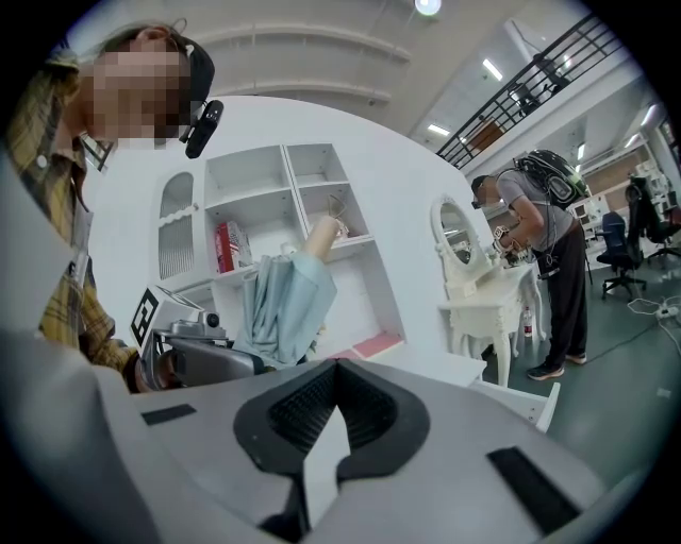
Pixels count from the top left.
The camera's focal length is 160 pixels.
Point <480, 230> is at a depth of 1372 mm.
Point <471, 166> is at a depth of 2422 mm.
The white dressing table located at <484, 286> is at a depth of 972 mm.
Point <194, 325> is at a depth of 130 mm.
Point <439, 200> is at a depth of 1145 mm.
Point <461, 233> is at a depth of 1272 mm.
